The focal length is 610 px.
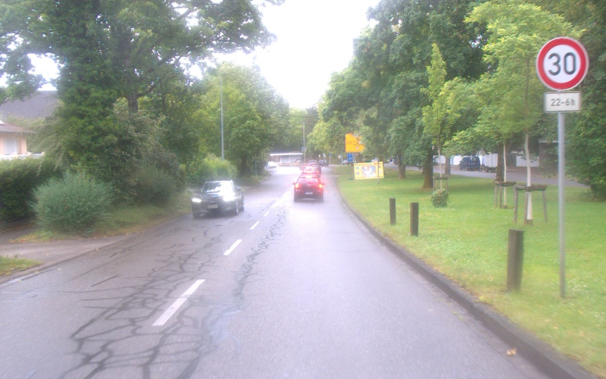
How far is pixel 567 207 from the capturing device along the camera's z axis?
69.8 feet

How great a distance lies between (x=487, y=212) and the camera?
19.9 meters

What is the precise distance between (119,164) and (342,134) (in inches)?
1993

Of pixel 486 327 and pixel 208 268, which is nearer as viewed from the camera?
pixel 486 327

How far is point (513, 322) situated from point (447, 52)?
32991mm

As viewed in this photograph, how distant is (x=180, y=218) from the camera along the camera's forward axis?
2497cm

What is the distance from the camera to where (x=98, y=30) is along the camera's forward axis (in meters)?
17.3

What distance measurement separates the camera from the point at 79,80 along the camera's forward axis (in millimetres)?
18305

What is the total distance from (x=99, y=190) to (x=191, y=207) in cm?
1279

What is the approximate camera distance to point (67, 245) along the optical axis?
15.6 m

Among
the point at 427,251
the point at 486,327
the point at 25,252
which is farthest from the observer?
the point at 25,252

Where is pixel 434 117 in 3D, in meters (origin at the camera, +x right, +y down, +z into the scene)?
(6.96, -3.61, 32.01)

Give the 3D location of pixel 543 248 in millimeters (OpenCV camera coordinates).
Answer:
(4597, 1073, 11603)

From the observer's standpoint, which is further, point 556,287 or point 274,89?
point 274,89

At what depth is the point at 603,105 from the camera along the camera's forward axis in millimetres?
24895

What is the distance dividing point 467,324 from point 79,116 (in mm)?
15137

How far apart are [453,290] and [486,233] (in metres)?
6.57

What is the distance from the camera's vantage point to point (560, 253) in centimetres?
1130

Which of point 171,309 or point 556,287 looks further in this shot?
point 556,287

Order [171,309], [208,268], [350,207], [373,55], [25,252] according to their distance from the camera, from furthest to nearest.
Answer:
1. [373,55]
2. [350,207]
3. [25,252]
4. [208,268]
5. [171,309]

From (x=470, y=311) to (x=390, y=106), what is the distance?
3476 centimetres

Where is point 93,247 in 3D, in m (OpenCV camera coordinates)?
(-5.10, 1.35, 14.87)

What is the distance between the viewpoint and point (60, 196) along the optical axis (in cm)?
1763
